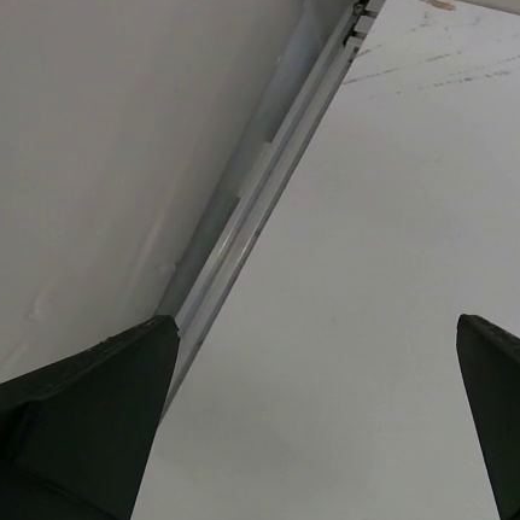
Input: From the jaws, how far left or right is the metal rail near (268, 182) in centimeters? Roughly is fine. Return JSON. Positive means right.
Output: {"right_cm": -6}
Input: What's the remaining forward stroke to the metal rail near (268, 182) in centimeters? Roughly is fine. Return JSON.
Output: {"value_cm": 29}
